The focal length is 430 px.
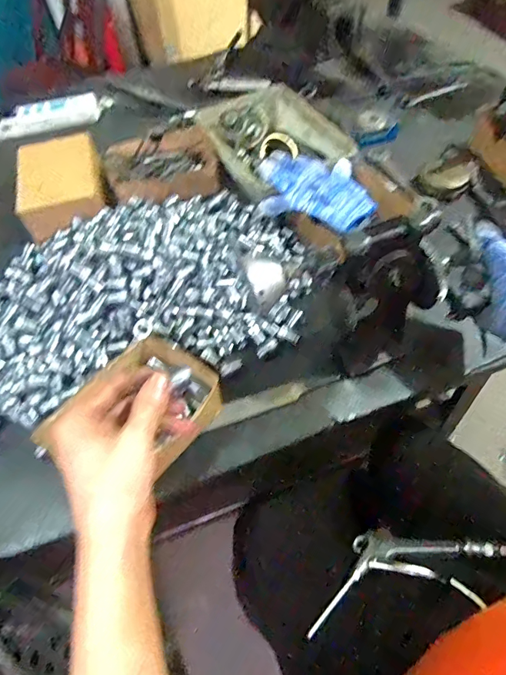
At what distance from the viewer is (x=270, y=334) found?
1.756 feet

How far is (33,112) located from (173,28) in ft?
5.021

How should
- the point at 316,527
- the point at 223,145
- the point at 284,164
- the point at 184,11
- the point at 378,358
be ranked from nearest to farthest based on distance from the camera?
1. the point at 378,358
2. the point at 316,527
3. the point at 284,164
4. the point at 223,145
5. the point at 184,11

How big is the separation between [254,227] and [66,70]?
2084mm

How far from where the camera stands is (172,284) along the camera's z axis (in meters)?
0.540

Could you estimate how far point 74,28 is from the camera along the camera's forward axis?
179.6 cm

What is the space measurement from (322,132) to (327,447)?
504mm

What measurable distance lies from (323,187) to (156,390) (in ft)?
1.493

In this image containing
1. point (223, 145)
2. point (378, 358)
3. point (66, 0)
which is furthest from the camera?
point (66, 0)

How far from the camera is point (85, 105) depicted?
916 mm

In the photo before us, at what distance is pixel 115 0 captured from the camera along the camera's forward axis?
2013 mm

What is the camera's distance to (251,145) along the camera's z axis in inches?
31.13

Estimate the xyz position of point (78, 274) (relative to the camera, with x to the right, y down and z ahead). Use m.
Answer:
(-0.212, -0.076, 0.538)

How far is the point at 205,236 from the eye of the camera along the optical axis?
1.941ft

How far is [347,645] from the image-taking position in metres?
0.465

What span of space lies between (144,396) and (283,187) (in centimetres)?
44.2

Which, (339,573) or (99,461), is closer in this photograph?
(99,461)

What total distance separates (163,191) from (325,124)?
28.2 cm

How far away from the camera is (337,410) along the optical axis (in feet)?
1.610

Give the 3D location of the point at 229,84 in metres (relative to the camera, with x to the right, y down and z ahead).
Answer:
(-0.049, -0.525, 0.947)

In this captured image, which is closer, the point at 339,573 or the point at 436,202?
the point at 339,573

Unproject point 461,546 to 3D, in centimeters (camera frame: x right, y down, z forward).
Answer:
(24.5, 24.6, 49.1)

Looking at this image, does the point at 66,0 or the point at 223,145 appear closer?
the point at 223,145
